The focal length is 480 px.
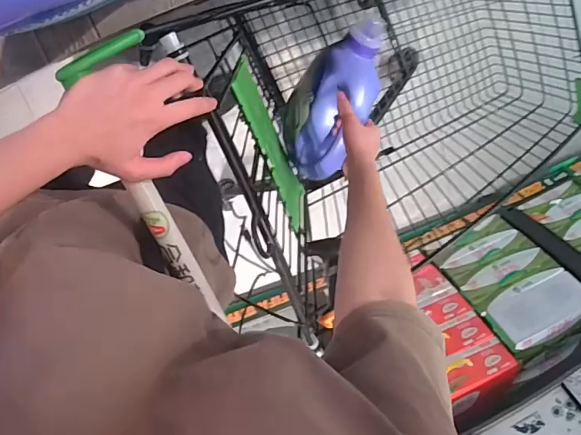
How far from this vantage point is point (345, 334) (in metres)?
0.39

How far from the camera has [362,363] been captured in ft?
1.15

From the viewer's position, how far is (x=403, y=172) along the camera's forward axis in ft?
3.12

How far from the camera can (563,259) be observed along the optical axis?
1277 mm

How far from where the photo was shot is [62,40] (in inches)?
17.33

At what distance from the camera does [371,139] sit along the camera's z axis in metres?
0.67

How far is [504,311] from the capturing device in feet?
3.86

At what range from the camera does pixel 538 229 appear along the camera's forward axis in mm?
1430
